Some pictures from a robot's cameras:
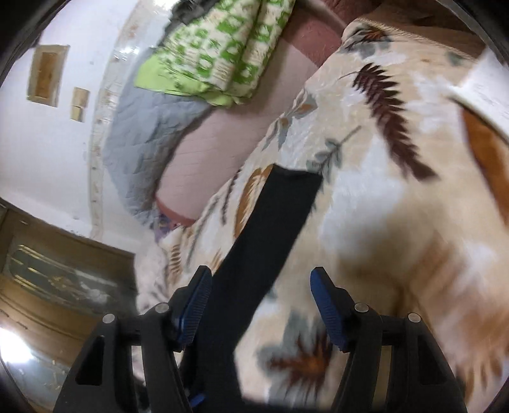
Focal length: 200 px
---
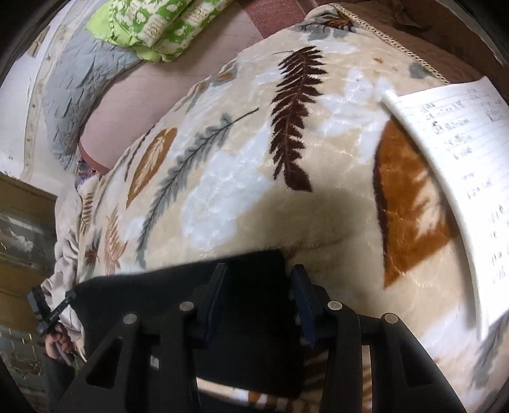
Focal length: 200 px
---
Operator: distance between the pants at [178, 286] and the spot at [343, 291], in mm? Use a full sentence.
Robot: In the real scene, the pants at [178, 286] and the spot at [343, 291] are separated by 141 millimetres, point to point.
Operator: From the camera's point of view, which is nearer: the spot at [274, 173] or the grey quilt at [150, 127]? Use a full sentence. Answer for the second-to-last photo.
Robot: Of the spot at [274, 173] and the grey quilt at [150, 127], the one in front from the camera's view is the spot at [274, 173].
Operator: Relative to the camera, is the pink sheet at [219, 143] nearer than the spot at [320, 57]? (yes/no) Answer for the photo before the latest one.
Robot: no
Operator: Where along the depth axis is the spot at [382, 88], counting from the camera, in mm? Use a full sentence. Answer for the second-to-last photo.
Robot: The spot at [382, 88] appears at a camera distance of 167 millimetres.
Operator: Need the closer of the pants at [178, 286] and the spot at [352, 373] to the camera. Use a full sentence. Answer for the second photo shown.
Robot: Comparing the pants at [178, 286] with the spot at [352, 373], the nearer to the camera is the spot at [352, 373].
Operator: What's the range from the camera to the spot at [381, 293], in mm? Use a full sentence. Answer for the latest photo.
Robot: By my estimate, the spot at [381, 293] is 96 millimetres from the camera.
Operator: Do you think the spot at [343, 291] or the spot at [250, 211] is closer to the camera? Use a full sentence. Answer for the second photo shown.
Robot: Checking the spot at [343, 291] against the spot at [250, 211], the one with less depth is the spot at [343, 291].
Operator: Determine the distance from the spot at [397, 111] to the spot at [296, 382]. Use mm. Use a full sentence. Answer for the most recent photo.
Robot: The vector from the spot at [397, 111] to the spot at [296, 382] has a length of 212 millimetres.
